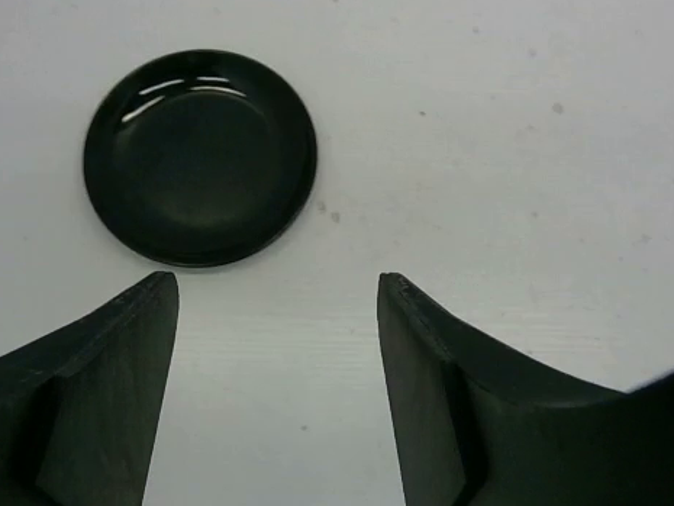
Input: Pixel (496, 52) closer than 260 mm to the lens? Return a boolean.
Output: False
Input: What's the distance to the black plate @ (202, 155) from the camera position, in millimeters? Use a full sentence.
Output: The camera's distance to the black plate @ (202, 155) comes out to 364 mm.
Input: Which is the far one, pixel (147, 373) or pixel (639, 302)? Use a full sentence.
Output: Between pixel (147, 373) and pixel (639, 302), the more distant from the lens is pixel (639, 302).
